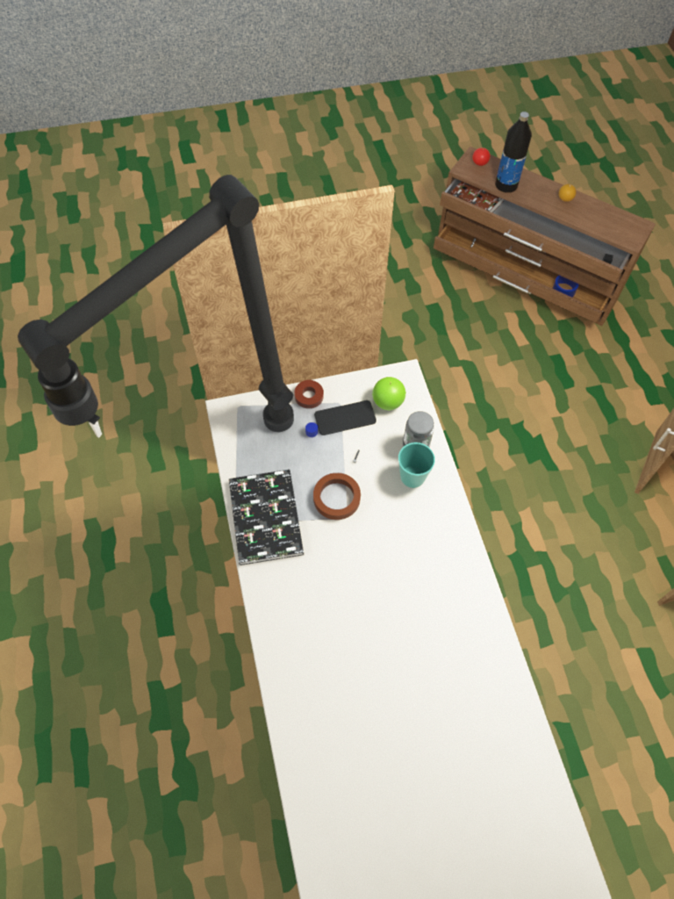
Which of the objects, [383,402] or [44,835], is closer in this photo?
[383,402]

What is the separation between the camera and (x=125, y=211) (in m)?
3.44

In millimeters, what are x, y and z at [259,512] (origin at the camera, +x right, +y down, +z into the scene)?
(-173, 140, 1701)

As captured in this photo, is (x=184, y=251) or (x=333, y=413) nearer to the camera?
(x=184, y=251)

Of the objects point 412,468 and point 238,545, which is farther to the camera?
point 412,468

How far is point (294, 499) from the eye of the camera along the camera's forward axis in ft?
5.63

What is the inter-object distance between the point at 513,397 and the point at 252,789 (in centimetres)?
168.9

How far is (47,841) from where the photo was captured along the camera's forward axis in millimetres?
2211

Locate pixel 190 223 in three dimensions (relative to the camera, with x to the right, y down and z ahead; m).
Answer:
(-0.227, -0.351, 1.184)

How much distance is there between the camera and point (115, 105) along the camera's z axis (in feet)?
12.10

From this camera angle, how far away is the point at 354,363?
2440mm

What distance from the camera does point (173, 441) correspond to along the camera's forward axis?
2864 mm

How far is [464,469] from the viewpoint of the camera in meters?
2.82

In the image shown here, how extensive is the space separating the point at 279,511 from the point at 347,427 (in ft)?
0.88

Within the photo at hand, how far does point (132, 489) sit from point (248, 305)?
4.985 feet

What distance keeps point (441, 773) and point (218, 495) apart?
59.52 inches

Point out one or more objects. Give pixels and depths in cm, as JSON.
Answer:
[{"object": "jar", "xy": [419, 428], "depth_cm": 169.8}]

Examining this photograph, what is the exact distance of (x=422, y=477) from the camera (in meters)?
1.69
